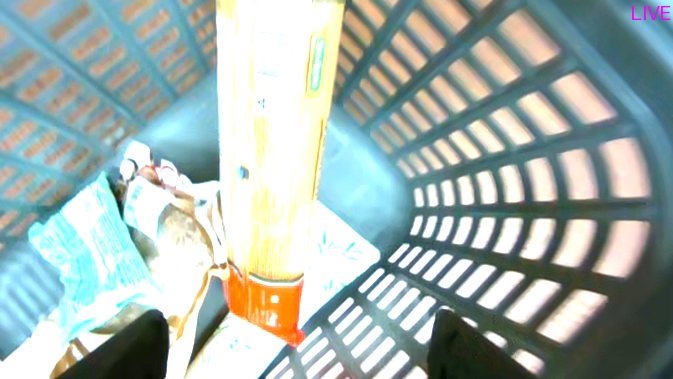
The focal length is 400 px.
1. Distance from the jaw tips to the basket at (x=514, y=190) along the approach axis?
139 mm.
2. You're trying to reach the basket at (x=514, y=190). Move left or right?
Right.
